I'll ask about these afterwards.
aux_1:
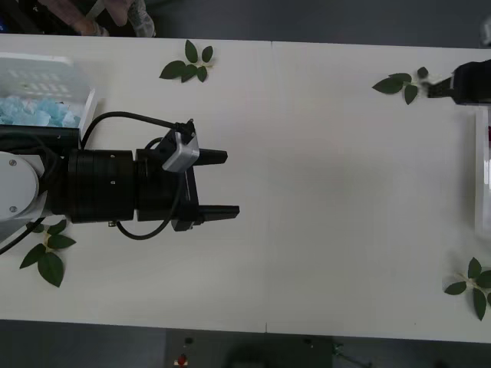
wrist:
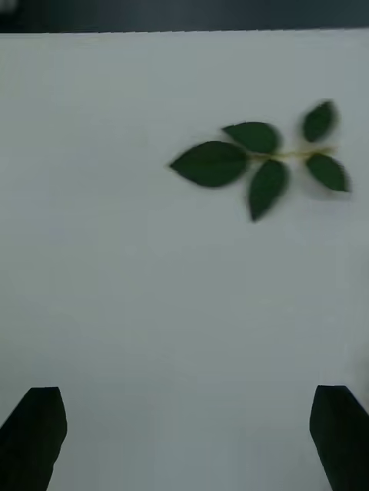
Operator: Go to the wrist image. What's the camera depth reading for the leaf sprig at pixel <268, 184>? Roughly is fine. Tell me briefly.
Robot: Roughly 275 mm from the viewpoint.
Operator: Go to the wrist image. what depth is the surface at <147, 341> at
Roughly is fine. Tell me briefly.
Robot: 286 mm.
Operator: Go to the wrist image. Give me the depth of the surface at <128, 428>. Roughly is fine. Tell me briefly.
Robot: Somewhere near 282 mm.
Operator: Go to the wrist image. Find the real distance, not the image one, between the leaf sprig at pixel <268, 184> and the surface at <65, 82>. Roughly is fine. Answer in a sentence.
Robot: That's roughly 244 mm.
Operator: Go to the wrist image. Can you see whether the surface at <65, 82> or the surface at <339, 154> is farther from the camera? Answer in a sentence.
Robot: It would be the surface at <65, 82>.
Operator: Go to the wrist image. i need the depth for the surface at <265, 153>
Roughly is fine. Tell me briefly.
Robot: Approximately 276 mm.
